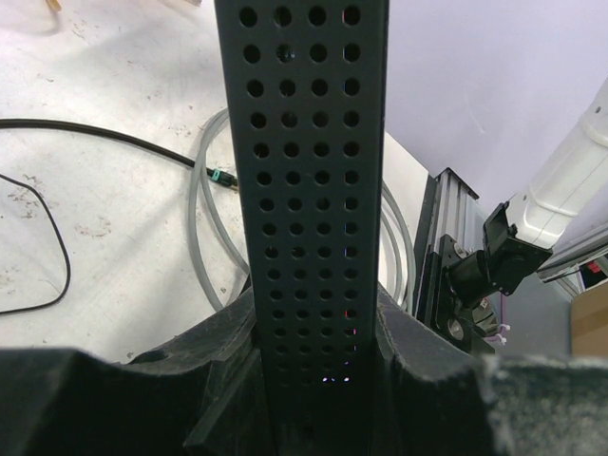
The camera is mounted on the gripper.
the switch at (307,190) depth estimate:
8 cm
pixel (574,155) depth:
40 cm
pixel (442,164) depth (from camera):
80 cm
pixel (359,90) depth estimate:
7 cm
